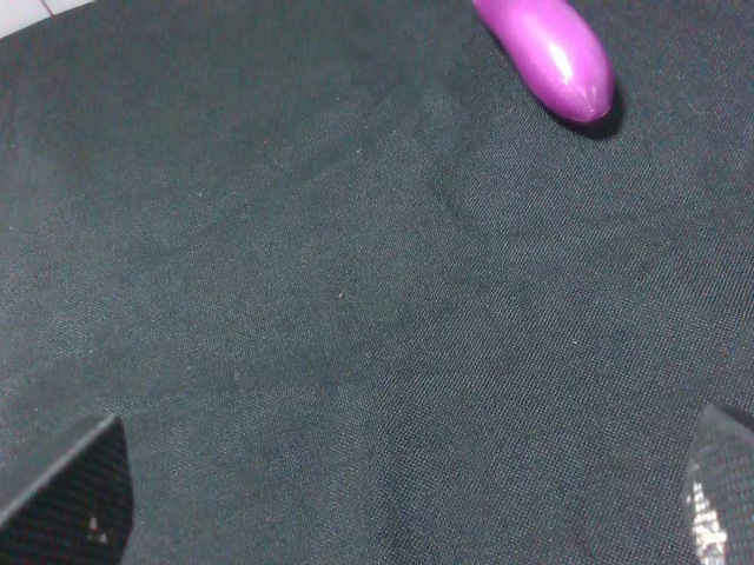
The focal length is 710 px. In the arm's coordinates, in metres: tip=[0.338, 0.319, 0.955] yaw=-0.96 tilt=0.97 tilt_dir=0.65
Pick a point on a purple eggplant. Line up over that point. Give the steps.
Purple eggplant: at (548, 54)
Where the gripper would land: below the image
Gap right in the image ≈ 0.090 m
Gap up in the image ≈ 0.313 m
Image right, in the arm's axes = (cos(yaw), sin(yaw)) = (cos(-0.96), sin(-0.96)) = (0.574, -0.819)
Image up, in the arm's axes = (-sin(yaw), cos(yaw)) = (0.819, 0.574)
Move = gap right * image right + gap up * image up = 0.090 * (0.574, -0.819) + 0.313 * (0.819, 0.574) = (0.308, 0.106) m
New position = tip + move = (0.338, 0.319) + (0.308, 0.106) = (0.646, 0.425) m
Distance to move = sqrt(0.308^2 + 0.106^2) = 0.326 m
Lined up to begin with (within 0.02 m)? 0.326 >= 0.02, so no
